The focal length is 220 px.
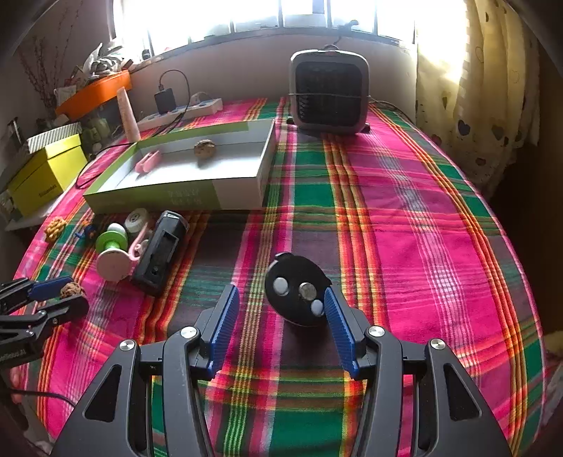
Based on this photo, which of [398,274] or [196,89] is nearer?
[398,274]

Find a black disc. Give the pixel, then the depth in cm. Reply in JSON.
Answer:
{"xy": [297, 288], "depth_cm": 11.9}

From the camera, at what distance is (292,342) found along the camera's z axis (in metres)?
0.116

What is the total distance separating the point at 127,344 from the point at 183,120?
1.723ft

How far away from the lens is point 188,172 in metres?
0.250

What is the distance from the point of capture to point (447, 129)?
1.545 ft

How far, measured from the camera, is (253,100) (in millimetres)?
499

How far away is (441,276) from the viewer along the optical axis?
0.434 ft

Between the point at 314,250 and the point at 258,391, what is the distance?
10.5 cm

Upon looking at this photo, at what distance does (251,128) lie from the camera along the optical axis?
270 mm

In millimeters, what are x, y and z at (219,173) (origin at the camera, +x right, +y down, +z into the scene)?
(-71, -73, 240)

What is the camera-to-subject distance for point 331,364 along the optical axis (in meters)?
0.105

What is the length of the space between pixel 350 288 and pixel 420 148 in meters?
0.287

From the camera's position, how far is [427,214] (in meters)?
0.177

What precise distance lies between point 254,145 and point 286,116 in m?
0.153

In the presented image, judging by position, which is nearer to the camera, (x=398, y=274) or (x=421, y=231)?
(x=398, y=274)

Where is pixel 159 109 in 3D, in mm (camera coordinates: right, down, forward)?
(-323, -339, 443)

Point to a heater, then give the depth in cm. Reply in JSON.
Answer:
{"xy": [329, 93], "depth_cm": 25.1}

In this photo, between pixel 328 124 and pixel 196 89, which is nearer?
pixel 328 124
